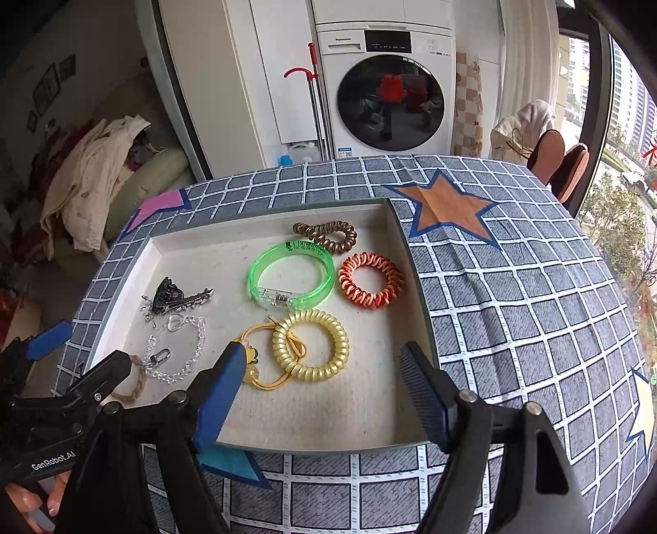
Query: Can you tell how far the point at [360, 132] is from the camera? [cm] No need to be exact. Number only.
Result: 105
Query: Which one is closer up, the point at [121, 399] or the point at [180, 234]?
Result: point at [121, 399]
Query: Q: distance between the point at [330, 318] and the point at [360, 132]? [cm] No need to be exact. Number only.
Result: 115
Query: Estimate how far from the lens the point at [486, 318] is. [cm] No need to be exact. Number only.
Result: 18
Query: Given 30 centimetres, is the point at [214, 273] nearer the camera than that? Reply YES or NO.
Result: YES
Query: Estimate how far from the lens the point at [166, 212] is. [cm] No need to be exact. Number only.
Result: 37
